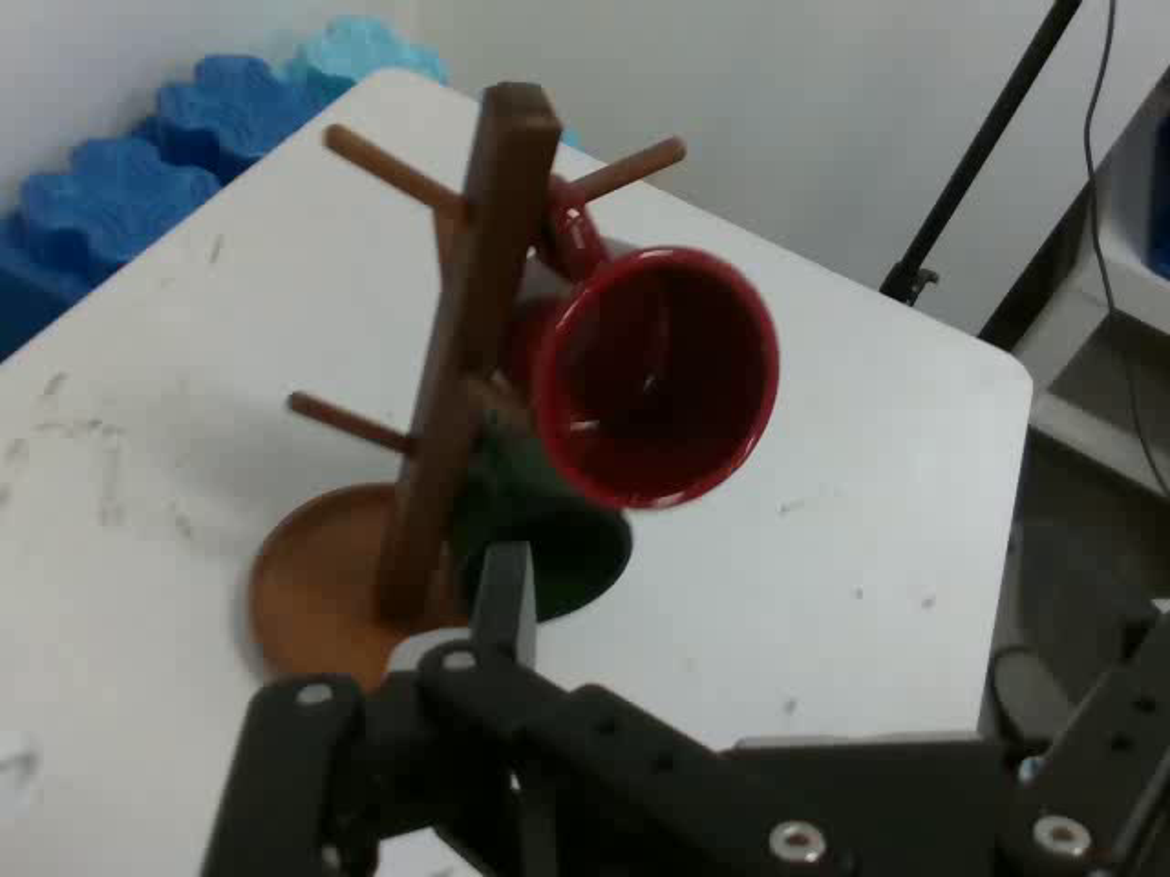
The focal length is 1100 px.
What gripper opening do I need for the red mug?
roughly 101 mm
